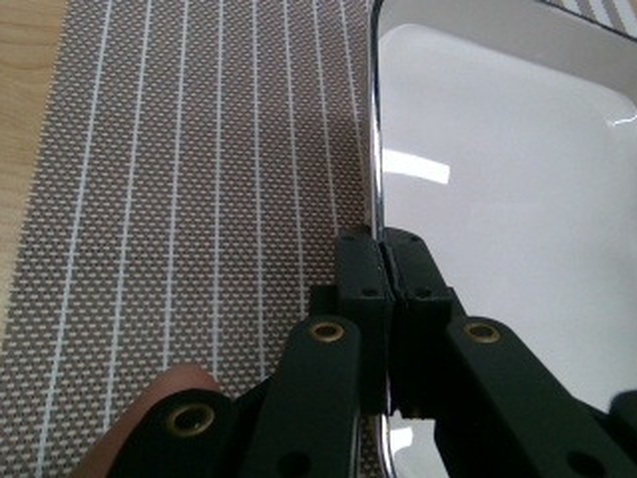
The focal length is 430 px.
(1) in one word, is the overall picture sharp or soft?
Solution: soft
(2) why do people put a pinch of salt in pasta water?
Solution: it seasons the pasta while it cooks.
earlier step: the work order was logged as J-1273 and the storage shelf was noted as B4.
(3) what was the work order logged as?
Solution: the work order was logged as J-1273.
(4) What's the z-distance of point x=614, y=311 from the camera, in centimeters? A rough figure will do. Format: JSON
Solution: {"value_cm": 16}
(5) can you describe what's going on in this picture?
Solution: a dark gripper has its jaws closed around the rim of a shiny white tray. the tray rests on a brownish woven mat with pale stripes, and some light wood shows at the left edge. part of a person's finger is visible near the bottom left.
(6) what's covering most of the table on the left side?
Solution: a woven mat with pale stripes
